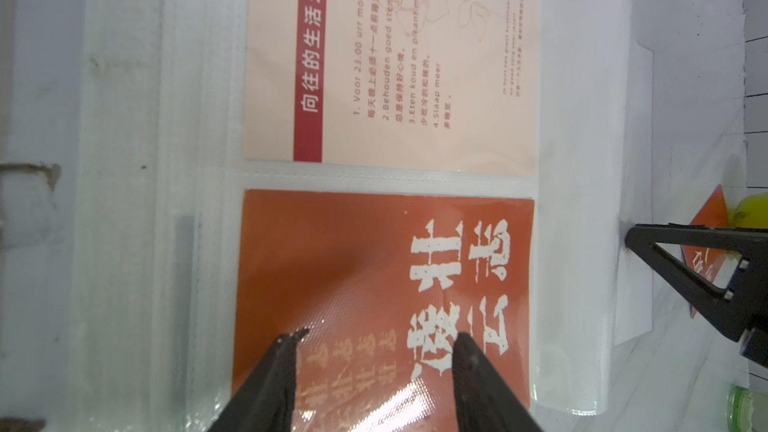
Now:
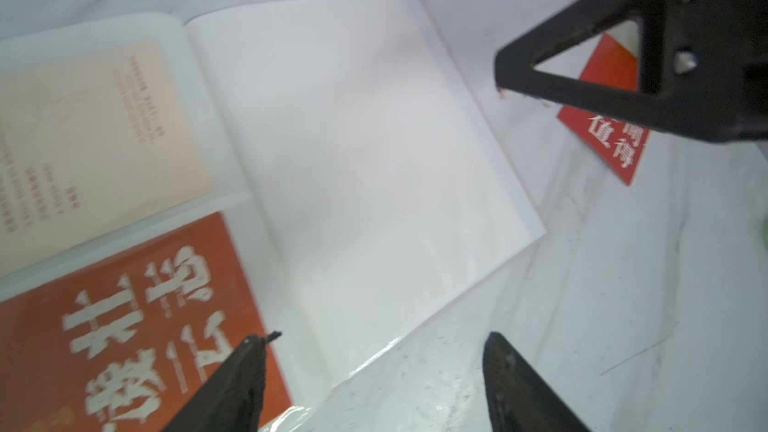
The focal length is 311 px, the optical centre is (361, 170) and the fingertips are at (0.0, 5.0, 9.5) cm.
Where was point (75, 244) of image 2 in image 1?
[438, 168]
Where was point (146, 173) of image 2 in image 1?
[499, 128]
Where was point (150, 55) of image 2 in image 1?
[531, 4]
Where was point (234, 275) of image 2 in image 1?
[523, 266]
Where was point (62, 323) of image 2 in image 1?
[411, 243]
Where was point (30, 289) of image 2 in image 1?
[399, 193]
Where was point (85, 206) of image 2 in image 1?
[452, 131]
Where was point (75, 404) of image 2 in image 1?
[400, 332]
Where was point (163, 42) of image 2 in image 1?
out of view
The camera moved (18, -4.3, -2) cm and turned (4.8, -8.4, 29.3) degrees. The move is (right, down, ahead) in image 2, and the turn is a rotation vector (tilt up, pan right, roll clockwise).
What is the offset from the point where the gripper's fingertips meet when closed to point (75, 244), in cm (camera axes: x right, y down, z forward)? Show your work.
Match in image 1: (438, 168)
Lens distortion: small
With the camera's turn undone = (438, 168) rotated by (-4.8, 8.4, -29.3) degrees = (481, 143)
Shift in x = 481 - 75 = 406 px
Pixels from centre = 481 - 361 = 120 px
Depth = (focal length * move right - pixels from centre * move ahead) / shift = (311 * 18 - 120 * (-2)) / 406 = (5598 - (-240)) / 406 = 5838 / 406 = 14.4 cm
Right of the camera ≈ -13.3 cm
Down from the camera ≈ 3.2 cm
Offset = (right, down, depth) - fingertips = (-13.3, 3.2, 14.4) - (0.0, 5.0, 9.5) = (-13.3, -1.8, 4.9) cm
Between the fingers? no
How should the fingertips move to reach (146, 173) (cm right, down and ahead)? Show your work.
Match in image 1: (499, 128)
Lens distortion: small
With the camera's turn undone = (499, 128) rotated by (-4.8, 8.4, -29.3) degrees = (518, 74)
Shift in x = 518 - 146 = 372 px
Pixels from centre = 518 - 361 = 157 px
Depth = (focal length * move right - pixels from centre * move ahead) / shift = (311 * 18 - 157 * (-2)) / 372 = (5598 - (-314)) / 372 = 5912 / 372 = 15.9 cm
Right of the camera = (x - centre x) * depth / focal length = (146 - 361) * 15.9 / 311 = -11.0 cm
Down from the camera = (y - centre y) * depth / focal length = (173 - 170) * 15.9 / 311 = 0.2 cm
Offset = (right, down, depth) - fingertips = (-11.0, 0.2, 15.9) - (0.0, 5.0, 9.5) = (-11.0, -4.8, 6.4) cm
Between the fingers? no
